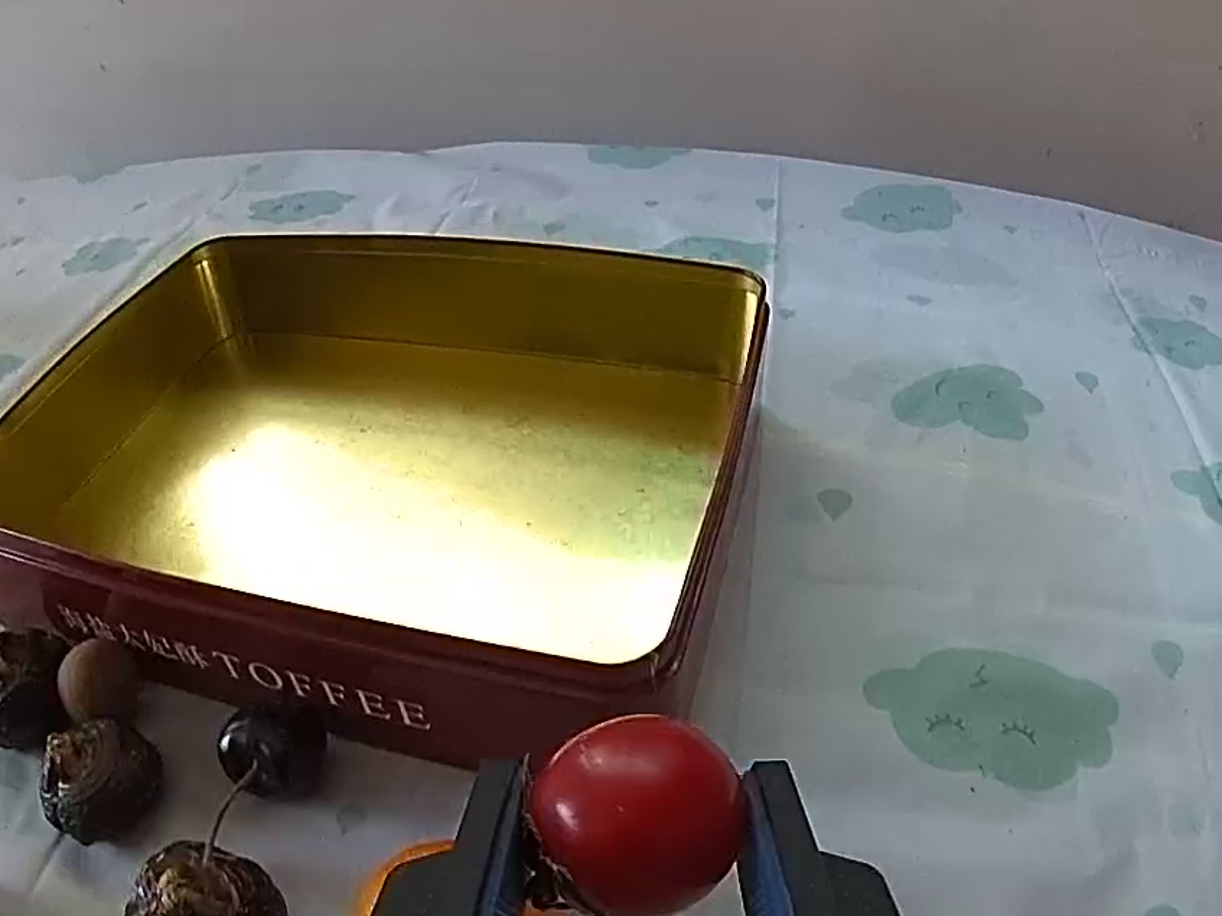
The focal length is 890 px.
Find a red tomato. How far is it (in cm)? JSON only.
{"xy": [639, 815], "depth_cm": 10.3}
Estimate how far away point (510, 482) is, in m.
0.289
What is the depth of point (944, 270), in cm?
40.1
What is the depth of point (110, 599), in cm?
19.8
